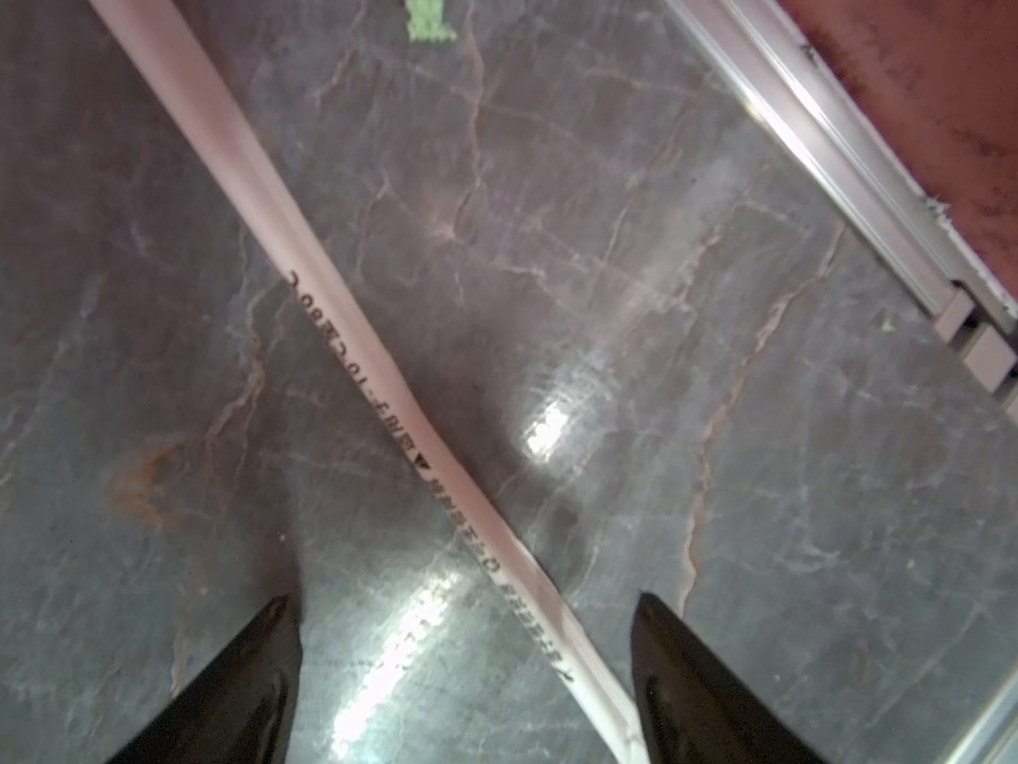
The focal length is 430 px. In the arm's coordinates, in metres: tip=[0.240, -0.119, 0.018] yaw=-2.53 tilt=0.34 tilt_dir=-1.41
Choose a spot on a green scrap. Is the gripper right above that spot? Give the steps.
Green scrap: at (427, 27)
Going straight down, the gripper lands at: (457, 596)
Error right in the picture ≈ -0.007 m
Error up in the picture ≈ 0.116 m
Picture right, in the arm's axes = (cos(yaw), sin(yaw)) = (cos(-2.53), sin(-2.53)) = (-0.819, -0.574)
Picture up, in the arm's axes = (-sin(yaw), cos(yaw)) = (0.574, -0.819)
Move = error right × picture right + error up × picture up = -0.007 × (-0.819, -0.574) + 0.116 × (0.574, -0.819) = (0.072, -0.091) m
New position = tip + move = (0.240, -0.119) + (0.072, -0.091) = (0.312, -0.210) m
Length of the move = √(0.072² + (-0.091)²) = 0.116 m
Lined up (within 0.02 m)? 0.116 ≥ 0.02, so no
